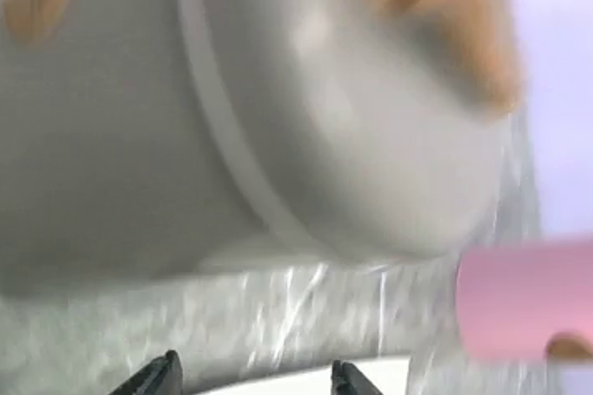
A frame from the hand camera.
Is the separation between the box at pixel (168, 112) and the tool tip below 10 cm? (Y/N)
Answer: Y
